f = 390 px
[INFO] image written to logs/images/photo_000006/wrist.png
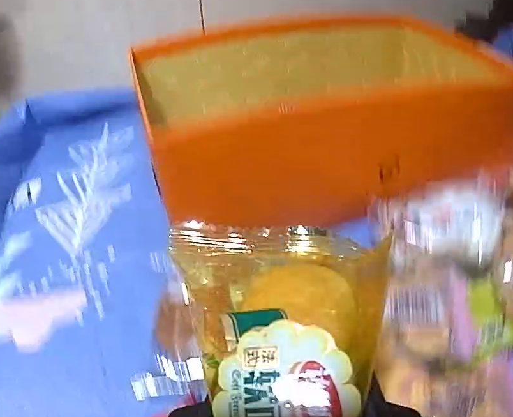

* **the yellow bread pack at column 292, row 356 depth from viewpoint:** 8.5 centimetres
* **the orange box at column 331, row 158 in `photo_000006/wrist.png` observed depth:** 25.8 centimetres
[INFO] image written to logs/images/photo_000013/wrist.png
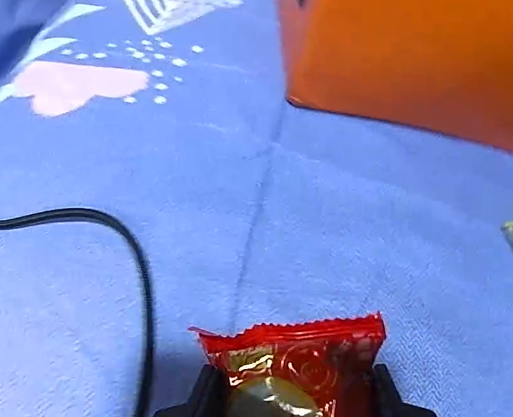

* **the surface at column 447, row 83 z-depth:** 19.7 centimetres
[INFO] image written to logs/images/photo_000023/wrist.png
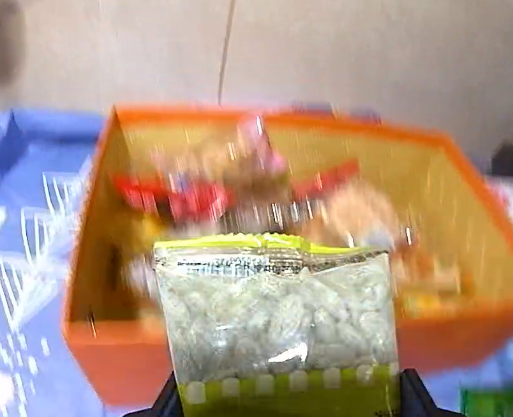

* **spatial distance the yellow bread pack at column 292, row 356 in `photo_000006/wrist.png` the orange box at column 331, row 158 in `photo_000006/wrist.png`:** 19.0 centimetres
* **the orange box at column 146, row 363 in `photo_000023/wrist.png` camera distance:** 19.1 centimetres
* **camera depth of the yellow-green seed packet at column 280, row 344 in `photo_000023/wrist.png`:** 9.7 centimetres
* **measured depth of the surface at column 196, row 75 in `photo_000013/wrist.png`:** 22.7 centimetres
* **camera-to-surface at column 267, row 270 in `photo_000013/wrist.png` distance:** 16.0 centimetres
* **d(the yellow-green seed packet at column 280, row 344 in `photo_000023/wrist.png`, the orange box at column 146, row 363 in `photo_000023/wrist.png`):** 12.2 centimetres
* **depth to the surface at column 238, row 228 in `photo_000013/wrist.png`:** 16.9 centimetres
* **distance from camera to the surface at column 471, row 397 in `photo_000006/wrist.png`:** 15.5 centimetres
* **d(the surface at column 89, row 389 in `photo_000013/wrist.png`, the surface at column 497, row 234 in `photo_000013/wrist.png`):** 21.8 centimetres
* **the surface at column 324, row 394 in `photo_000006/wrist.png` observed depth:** 8.0 centimetres
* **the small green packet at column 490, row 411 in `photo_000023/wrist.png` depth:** 24.5 centimetres
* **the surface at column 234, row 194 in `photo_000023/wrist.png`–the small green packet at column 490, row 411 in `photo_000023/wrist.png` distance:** 28.3 centimetres
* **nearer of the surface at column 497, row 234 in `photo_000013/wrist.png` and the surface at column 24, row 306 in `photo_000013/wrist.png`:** the surface at column 24, row 306 in `photo_000013/wrist.png`
